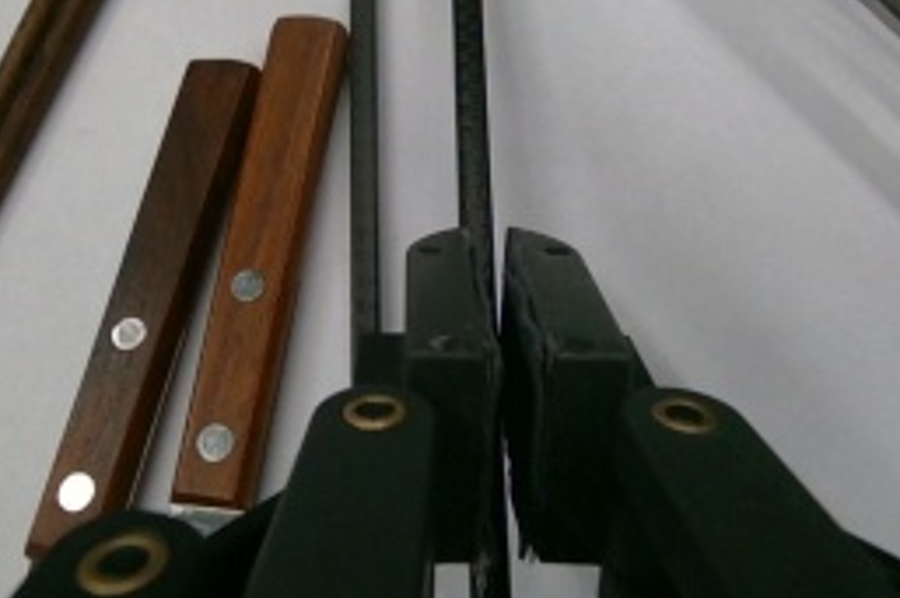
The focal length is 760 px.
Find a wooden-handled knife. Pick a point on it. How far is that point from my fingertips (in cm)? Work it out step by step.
Where the fingertips would meet: at (469, 278), depth ≈ 11.2 cm
Wooden-handled knife: at (253, 305), depth ≈ 13.1 cm
Forward = object depth - fingertip depth = 13.1 - 11.2 = 1.9 cm
Right of the fingertips ≈ -3.5 cm
Down from the fingertips ≈ 0.6 cm
Straight-line distance = sqrt(forward^2 + right^2 + down^2) = sqrt(1.9^2 + (-3.5)^2 + 0.6^2) = 4.0 cm
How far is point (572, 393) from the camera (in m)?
0.072
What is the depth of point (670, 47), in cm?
15.9
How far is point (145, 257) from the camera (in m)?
0.137
